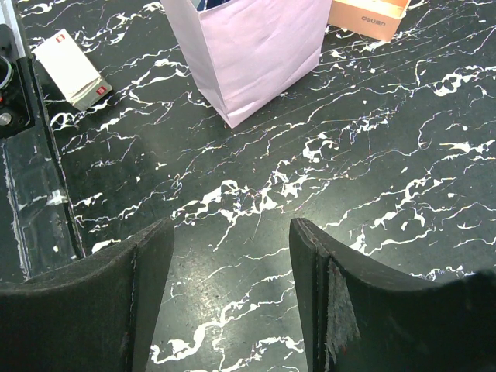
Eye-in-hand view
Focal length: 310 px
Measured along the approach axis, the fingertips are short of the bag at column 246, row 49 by 0.188 meters.
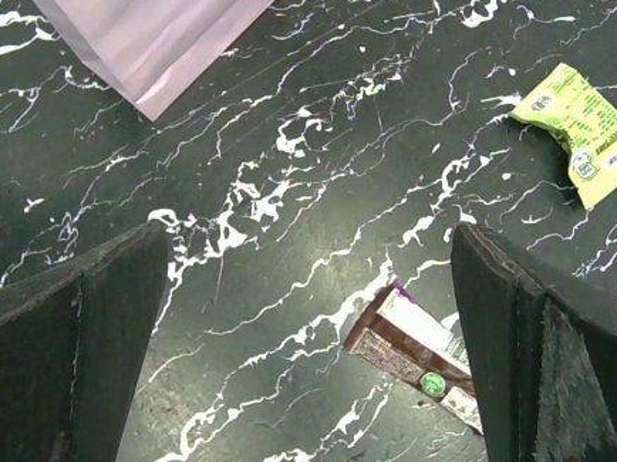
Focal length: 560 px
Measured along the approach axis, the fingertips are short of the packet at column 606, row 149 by 0.200 meters.
